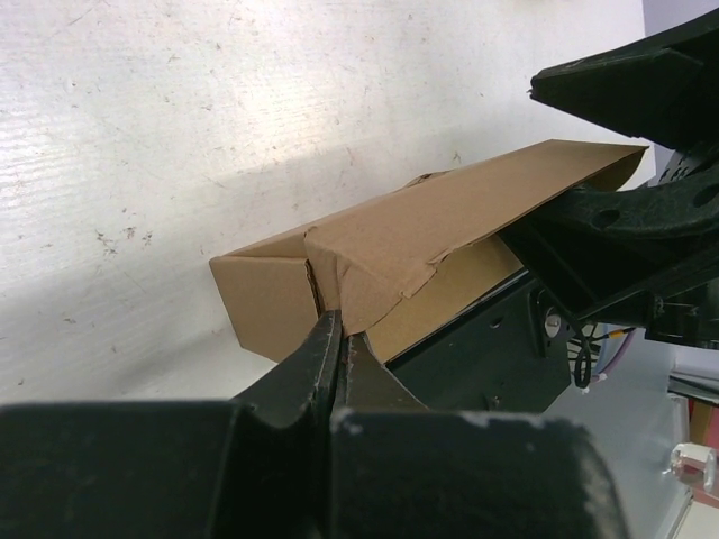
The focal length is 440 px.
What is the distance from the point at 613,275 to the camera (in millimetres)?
173

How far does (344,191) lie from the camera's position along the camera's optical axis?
0.891 feet

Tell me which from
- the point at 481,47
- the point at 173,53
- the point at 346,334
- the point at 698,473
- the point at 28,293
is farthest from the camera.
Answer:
the point at 698,473

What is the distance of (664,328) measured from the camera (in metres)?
0.395

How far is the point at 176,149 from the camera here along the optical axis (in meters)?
0.208

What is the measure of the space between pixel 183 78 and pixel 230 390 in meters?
0.157

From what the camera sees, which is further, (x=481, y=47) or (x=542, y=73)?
(x=481, y=47)

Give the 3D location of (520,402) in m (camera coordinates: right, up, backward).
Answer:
(0.151, -0.119, -0.407)

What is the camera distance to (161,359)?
208mm

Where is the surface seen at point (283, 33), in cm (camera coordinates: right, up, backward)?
(-4.0, 13.2, -24.1)

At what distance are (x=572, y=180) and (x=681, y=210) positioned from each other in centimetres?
4.9

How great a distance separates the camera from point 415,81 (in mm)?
306

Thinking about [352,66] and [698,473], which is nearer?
[352,66]

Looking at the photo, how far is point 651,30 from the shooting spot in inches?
23.41

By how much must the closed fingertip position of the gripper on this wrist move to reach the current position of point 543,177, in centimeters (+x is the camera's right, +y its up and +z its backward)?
(8.1, 5.7, -3.1)

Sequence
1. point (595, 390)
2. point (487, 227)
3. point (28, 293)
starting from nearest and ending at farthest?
point (487, 227) < point (28, 293) < point (595, 390)

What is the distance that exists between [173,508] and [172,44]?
22.7 centimetres

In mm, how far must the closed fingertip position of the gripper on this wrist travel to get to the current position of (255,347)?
78

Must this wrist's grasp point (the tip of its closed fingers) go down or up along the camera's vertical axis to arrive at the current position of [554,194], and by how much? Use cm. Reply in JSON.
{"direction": "up", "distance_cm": 4.7}

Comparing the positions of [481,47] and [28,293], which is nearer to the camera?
[28,293]

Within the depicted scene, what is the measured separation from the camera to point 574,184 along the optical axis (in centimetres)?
17.6

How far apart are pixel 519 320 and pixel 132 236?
33.1 cm

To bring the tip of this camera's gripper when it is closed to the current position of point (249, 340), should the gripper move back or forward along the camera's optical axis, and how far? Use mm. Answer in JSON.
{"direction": "forward", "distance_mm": 66}

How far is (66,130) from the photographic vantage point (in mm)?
180

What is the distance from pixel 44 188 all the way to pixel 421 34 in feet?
0.834

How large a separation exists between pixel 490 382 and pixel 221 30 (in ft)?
1.055

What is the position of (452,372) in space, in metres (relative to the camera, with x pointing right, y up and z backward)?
(0.074, -0.076, -0.344)
